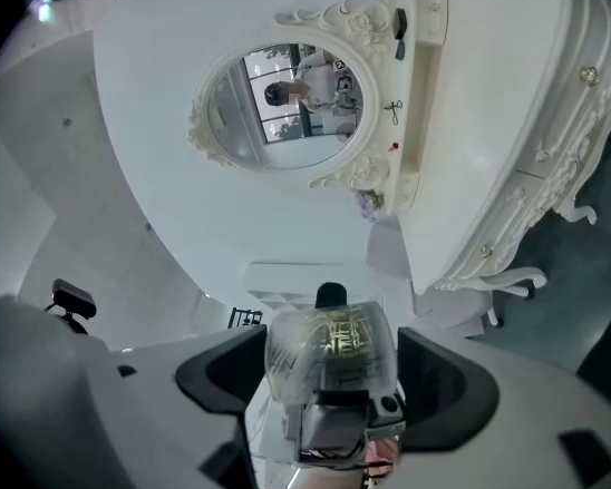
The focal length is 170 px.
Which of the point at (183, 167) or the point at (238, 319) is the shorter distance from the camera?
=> the point at (183, 167)
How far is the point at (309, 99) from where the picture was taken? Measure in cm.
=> approx. 45.8 cm
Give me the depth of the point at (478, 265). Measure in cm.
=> approx. 30.2 cm
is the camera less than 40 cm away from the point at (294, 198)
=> no
